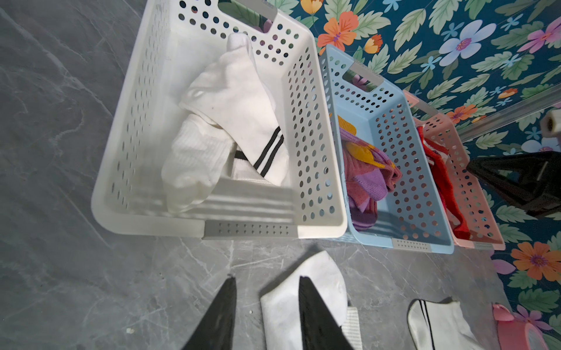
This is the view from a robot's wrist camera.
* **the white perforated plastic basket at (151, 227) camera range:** 12 cm
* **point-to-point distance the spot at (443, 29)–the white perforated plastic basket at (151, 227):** 57 cm
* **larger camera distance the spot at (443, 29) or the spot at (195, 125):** the spot at (443, 29)
